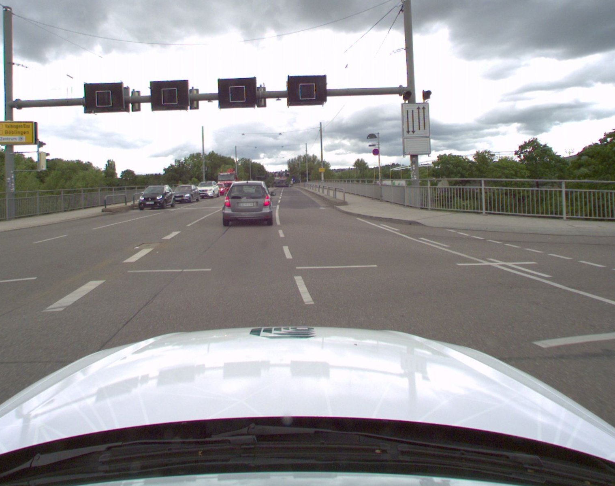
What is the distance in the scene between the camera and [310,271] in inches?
280

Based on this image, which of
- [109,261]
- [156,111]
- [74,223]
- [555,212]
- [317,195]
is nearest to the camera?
[109,261]

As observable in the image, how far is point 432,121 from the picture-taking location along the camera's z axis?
1758 cm

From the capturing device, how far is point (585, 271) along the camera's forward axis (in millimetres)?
7132

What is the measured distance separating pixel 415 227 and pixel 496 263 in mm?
5574

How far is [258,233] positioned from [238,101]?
8322mm

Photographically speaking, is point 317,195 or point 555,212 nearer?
point 555,212

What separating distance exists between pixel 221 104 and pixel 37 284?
13.0 m

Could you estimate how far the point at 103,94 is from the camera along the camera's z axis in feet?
55.0

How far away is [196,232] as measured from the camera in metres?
12.1

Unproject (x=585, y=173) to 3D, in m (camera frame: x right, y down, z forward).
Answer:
(14.25, -3.67, 21.21)

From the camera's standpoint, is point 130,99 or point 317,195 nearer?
point 130,99

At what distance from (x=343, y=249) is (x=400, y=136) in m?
10.7

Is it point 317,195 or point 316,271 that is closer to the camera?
point 316,271

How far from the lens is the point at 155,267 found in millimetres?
7364

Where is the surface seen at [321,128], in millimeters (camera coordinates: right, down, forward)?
(2173, -18763, 63395)

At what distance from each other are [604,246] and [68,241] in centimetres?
1375

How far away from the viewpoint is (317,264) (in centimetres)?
766

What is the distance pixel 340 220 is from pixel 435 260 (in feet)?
23.5

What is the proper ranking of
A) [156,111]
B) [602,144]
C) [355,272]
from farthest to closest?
[602,144], [156,111], [355,272]

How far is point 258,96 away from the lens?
17636 mm

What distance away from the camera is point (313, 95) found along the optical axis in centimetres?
1743

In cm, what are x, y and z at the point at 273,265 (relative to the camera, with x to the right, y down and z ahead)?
(-68, 40, 750)
